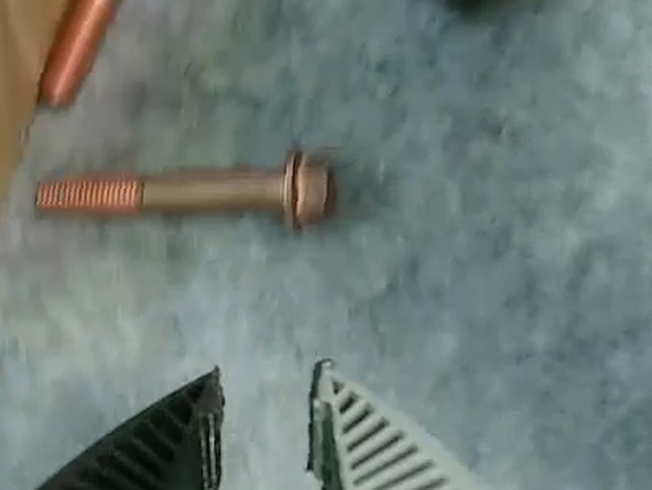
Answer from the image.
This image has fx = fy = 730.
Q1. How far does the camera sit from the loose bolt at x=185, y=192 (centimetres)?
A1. roughly 18.1 centimetres

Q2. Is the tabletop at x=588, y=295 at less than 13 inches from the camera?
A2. yes

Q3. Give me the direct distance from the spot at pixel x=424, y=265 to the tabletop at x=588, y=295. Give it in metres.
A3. roughly 0.039 metres

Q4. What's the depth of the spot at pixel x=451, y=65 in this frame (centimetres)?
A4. roughly 17.7 centimetres

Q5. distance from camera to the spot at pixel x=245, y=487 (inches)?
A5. roughly 7.9 inches

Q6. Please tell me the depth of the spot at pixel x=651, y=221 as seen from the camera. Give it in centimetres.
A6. roughly 17.8 centimetres

